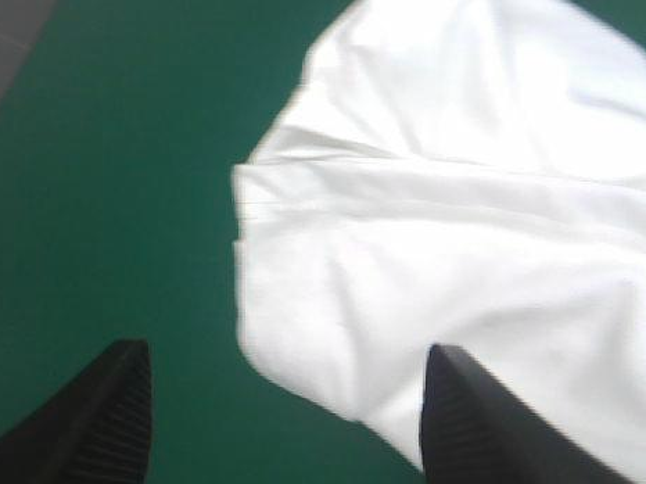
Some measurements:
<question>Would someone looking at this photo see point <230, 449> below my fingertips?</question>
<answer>yes</answer>
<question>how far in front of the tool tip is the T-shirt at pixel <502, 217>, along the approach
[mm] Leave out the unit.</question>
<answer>136</answer>
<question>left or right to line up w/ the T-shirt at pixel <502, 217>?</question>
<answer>right</answer>
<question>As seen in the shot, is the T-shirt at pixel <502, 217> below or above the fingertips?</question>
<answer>above</answer>
